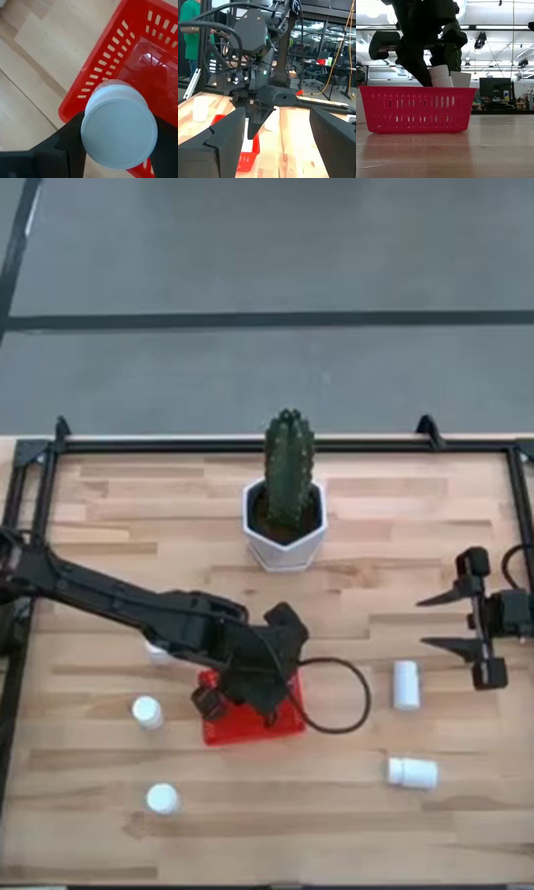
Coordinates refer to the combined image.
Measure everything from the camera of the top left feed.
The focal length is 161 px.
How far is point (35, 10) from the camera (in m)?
0.191
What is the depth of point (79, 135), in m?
0.076
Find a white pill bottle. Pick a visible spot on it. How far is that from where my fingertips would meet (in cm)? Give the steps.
Where the fingertips would meet: pixel (115, 118), depth ≈ 11.0 cm
White pill bottle: pixel (119, 129), depth ≈ 7.5 cm
Ahead = object depth − fingertip depth = 7.5 − 11.0 = -3.5 cm
Right of the fingertips ≈ -0.1 cm
Down from the fingertips ≈ -0.1 cm
Straight-line distance = √(ahead² + right² + down²) = √((-3.5)² + (-0.1)² + (-0.1)²) = 3.5 cm
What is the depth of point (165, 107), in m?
0.161
